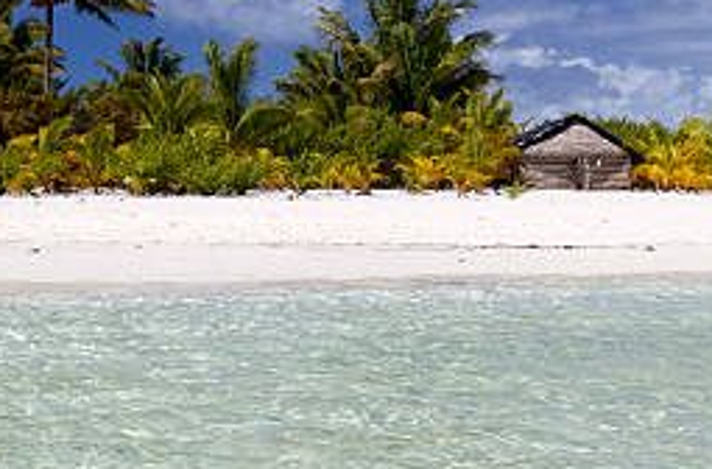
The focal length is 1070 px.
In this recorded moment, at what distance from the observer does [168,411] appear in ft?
16.8

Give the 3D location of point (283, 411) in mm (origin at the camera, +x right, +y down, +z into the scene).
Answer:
(-356, 845, 5195)

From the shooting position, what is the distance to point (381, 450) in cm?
454

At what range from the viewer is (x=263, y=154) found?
21.0 m

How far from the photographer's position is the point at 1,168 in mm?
18335

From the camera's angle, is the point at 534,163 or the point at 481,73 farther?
the point at 481,73

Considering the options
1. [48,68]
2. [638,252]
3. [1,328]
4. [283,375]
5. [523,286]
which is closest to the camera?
[283,375]

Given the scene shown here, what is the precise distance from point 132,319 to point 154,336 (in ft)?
2.70

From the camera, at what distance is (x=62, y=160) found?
18637 mm

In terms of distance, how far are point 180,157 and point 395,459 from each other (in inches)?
576

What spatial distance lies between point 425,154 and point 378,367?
57.4 ft

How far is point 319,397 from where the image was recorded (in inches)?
217

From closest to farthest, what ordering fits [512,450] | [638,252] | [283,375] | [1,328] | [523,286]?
[512,450] → [283,375] → [1,328] → [523,286] → [638,252]

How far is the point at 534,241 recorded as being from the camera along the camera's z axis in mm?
14657

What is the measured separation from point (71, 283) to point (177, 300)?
1.48m

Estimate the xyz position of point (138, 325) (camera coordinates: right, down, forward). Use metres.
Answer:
(-1.60, 0.66, 7.81)

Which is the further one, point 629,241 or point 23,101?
point 23,101

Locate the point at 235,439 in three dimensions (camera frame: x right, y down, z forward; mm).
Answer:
(-525, 882, 4671)

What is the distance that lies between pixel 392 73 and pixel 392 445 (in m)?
30.2

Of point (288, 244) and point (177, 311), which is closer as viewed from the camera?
point (177, 311)

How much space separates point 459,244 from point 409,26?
21.5m

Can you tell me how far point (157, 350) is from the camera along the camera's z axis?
678 cm

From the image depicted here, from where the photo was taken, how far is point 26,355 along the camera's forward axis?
21.3ft
